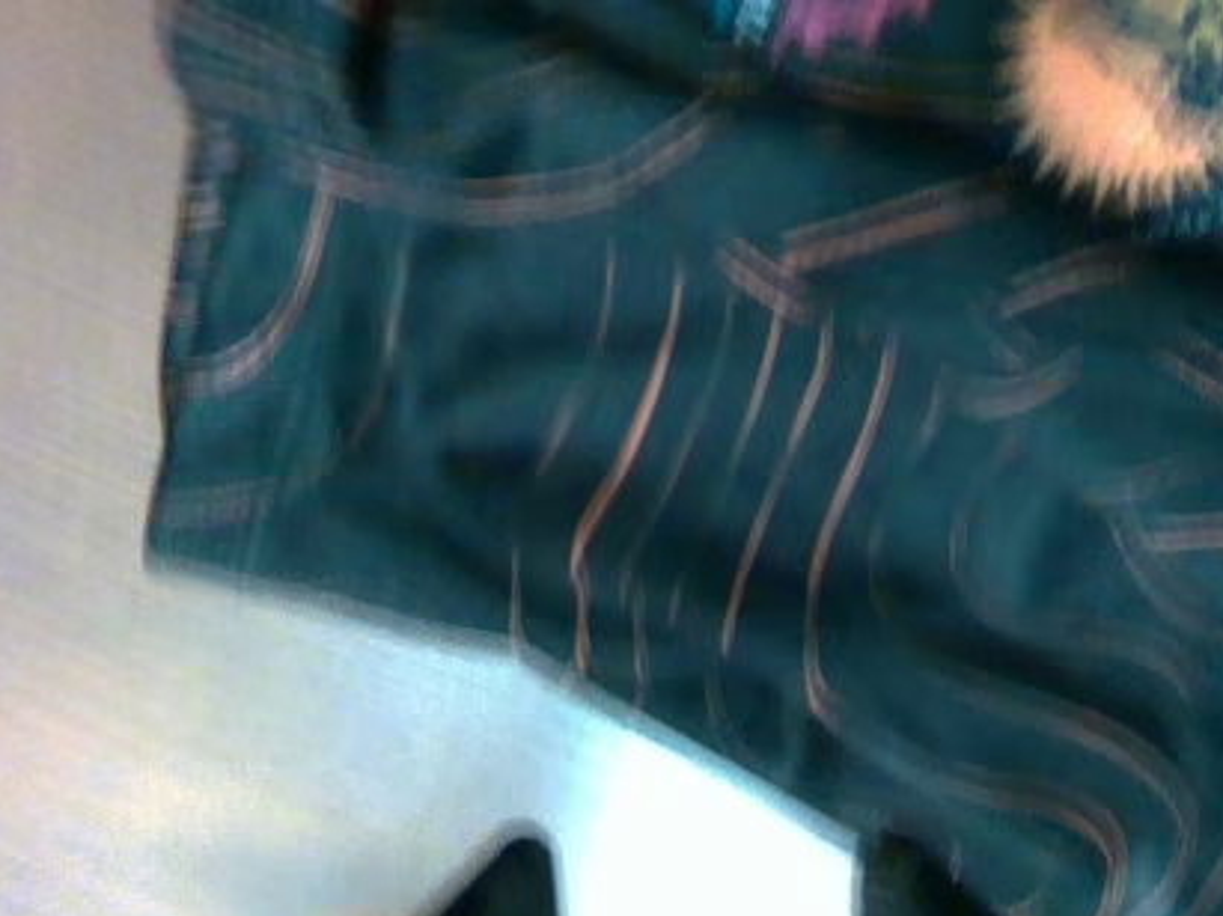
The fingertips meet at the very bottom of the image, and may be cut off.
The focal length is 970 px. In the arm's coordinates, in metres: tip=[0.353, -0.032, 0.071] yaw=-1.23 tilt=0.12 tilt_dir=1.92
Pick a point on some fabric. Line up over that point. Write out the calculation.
Fabric: at (977, 376)
Going straight down, the gripper lands at: (762, 524)
Gap right in the image ≈ 0.033 m
Gap up in the image ≈ 0.028 m
Image right, in the arm's axes = (cos(yaw), sin(yaw)) = (cos(-1.23), sin(-1.23)) = (0.334, -0.942)
Image up, in the arm's axes = (-sin(yaw), cos(yaw)) = (0.942, 0.334)
Move = gap right × image right + gap up × image up = 0.033 × (0.334, -0.942) + 0.028 × (0.942, 0.334) = (0.037, -0.022) m
Goal = tip + move = (0.353, -0.032) + (0.037, -0.022) = (0.390, -0.054) m
Distance to move = √(0.037² + (-0.022)²) = 0.043 m
Lined up before the move (within 0.02 m)? 0.043 ≥ 0.02, so no
